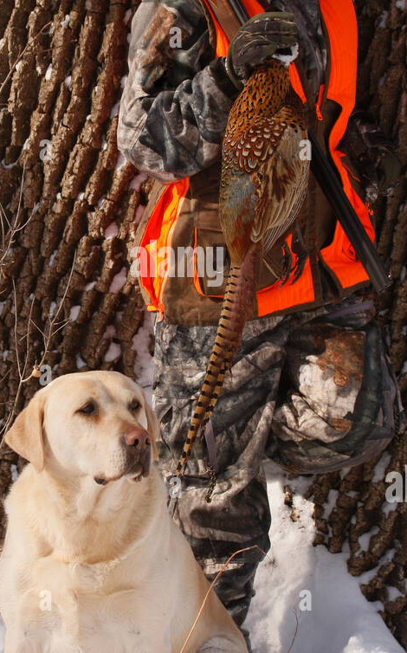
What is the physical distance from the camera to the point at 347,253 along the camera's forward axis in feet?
10.2

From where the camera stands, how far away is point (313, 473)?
338cm

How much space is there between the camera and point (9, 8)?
363 cm

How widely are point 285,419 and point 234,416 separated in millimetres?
172

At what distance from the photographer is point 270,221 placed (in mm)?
2529

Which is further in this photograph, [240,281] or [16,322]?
[16,322]

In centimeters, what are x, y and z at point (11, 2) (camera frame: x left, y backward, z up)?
(74, -362, 126)

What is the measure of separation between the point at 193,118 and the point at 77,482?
1122 millimetres

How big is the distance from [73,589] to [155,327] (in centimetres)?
95

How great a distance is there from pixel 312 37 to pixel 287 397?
1.19 meters

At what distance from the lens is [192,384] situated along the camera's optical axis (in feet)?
10.3

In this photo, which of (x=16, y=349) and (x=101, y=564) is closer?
(x=101, y=564)

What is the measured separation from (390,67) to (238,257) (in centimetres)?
140

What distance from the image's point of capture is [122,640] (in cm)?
277

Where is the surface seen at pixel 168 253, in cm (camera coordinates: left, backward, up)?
(11, -298, 23)

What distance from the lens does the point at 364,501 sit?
3.62 metres

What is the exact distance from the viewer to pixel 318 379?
3121 millimetres

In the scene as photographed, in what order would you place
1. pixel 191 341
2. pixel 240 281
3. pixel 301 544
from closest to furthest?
pixel 240 281 → pixel 191 341 → pixel 301 544

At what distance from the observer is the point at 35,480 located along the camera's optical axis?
2837mm

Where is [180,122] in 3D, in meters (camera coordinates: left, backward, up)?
(0.07, -2.80, 0.61)

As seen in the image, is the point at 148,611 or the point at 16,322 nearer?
the point at 148,611

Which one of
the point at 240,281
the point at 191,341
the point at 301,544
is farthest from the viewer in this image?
the point at 301,544

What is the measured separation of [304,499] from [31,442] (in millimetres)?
1355
